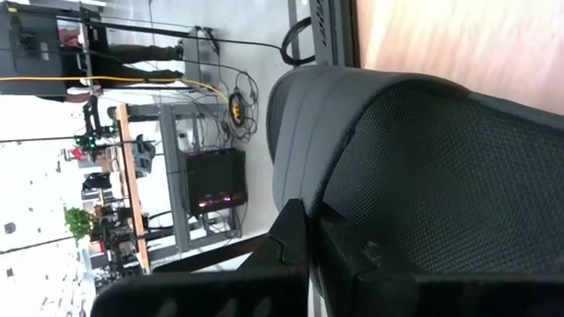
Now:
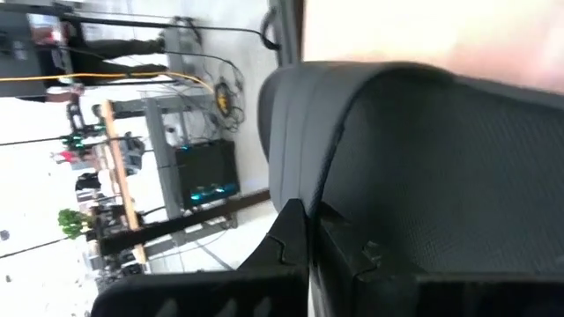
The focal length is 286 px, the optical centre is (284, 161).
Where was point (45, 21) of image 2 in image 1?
[71, 24]
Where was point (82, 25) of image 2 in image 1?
[105, 30]
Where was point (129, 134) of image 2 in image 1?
[140, 136]
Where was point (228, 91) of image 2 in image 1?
[243, 101]
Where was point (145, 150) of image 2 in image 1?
[156, 153]
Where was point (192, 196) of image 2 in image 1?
[199, 203]
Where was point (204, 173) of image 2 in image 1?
[212, 181]
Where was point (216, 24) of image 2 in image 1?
[235, 36]
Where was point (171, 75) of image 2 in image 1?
[187, 82]
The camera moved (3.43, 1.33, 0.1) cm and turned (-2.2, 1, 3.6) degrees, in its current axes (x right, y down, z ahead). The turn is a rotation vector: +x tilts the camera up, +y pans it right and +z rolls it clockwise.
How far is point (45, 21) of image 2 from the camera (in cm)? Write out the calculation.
In image 1: (71, 24)
Lens distortion: small
With the camera's turn undone = (71, 24) rotated by (2.2, -1, -3.6) degrees = (50, 23)
Parallax in x = 50 - 45 = 5 px, too small to triangulate
Depth ≈ 200.1 cm
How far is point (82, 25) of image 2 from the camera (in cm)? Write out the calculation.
In image 1: (105, 30)
Lens distortion: small
With the camera's turn undone = (105, 30) rotated by (2.2, -1, -3.6) degrees = (86, 27)
Parallax in x = 86 - 82 = 4 px, too small to triangulate
Depth ≈ 223.8 cm
